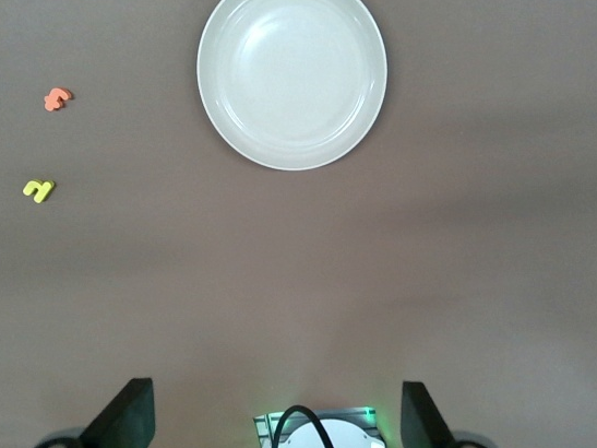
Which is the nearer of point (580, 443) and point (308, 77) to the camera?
point (308, 77)

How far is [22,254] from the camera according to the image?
563 mm

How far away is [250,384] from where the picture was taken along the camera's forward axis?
0.636m

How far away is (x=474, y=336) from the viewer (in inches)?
23.13

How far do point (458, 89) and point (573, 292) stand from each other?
32.3 cm

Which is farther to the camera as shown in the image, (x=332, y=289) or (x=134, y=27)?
(x=332, y=289)

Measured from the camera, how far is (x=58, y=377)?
0.645 m

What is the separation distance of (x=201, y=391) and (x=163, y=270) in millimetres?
214

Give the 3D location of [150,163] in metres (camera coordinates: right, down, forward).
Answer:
(-0.176, -0.072, 0.509)

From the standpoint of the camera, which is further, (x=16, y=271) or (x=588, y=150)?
(x=16, y=271)

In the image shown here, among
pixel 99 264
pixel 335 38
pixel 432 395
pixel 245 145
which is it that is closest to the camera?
pixel 335 38

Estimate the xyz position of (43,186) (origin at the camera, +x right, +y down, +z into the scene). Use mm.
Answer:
(-309, -45, 518)

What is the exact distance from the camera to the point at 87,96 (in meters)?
0.480

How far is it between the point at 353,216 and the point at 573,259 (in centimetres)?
29.6

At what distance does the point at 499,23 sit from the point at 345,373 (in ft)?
1.603

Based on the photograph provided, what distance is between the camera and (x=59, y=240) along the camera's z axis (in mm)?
554

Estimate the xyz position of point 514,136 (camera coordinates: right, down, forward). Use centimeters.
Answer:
(24.9, -10.1, 48.0)

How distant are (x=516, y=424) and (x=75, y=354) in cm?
69.2

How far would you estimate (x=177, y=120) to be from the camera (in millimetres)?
488

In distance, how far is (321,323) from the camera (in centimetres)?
58.9

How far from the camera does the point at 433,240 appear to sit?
0.534 metres

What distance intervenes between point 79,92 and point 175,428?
1.716ft

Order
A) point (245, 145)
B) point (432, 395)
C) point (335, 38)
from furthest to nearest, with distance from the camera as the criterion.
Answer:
point (432, 395)
point (245, 145)
point (335, 38)
